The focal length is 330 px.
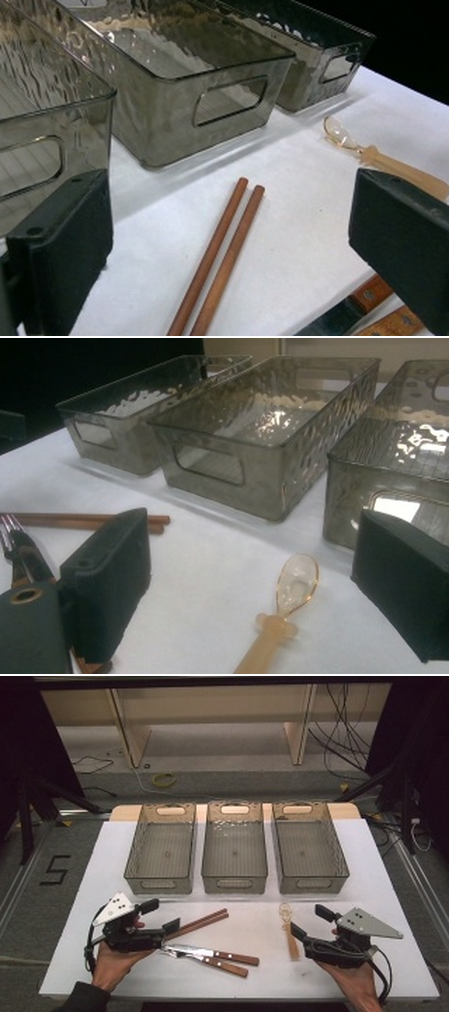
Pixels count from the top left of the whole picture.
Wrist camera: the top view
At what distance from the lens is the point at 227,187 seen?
25.6cm

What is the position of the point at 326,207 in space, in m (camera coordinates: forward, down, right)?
(0.267, 0.031, 0.080)

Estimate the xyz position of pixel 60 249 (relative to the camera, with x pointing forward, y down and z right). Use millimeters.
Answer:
(65, 17, -33)

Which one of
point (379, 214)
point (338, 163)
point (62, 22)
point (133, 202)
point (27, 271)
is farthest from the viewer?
point (338, 163)

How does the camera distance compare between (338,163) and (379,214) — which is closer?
(379,214)

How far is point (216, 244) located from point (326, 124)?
8.96 inches

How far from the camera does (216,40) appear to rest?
0.354 meters

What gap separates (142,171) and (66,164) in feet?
0.242

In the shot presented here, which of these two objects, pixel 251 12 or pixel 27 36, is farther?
pixel 251 12

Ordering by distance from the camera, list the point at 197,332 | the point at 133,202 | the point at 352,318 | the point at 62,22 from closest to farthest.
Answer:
1. the point at 197,332
2. the point at 352,318
3. the point at 133,202
4. the point at 62,22

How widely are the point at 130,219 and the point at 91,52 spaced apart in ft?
0.429

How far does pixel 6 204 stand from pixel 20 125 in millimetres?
48

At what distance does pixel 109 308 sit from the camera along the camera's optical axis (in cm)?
16.5

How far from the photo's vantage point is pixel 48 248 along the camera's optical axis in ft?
0.200

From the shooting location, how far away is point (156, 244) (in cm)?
20.1

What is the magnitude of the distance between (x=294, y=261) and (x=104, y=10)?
0.381 metres

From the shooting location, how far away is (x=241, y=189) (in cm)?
24.9

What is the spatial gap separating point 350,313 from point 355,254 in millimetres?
56

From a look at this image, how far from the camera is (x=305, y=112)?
0.384 m

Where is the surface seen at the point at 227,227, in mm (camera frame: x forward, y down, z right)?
(220, 39, 2)

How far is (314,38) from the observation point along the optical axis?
460 millimetres

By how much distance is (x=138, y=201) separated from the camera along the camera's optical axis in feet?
0.731
